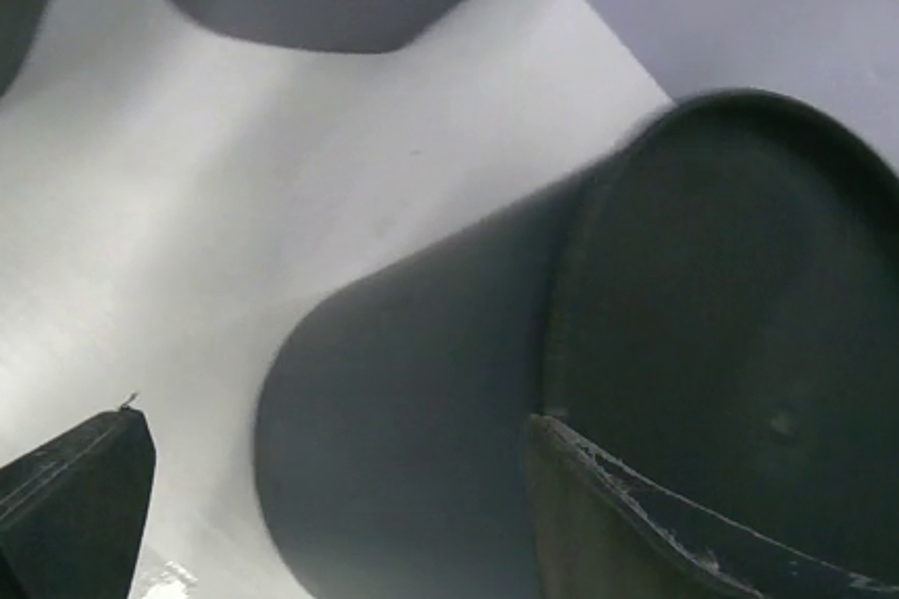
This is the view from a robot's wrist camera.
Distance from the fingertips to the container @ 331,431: 21.8 cm.
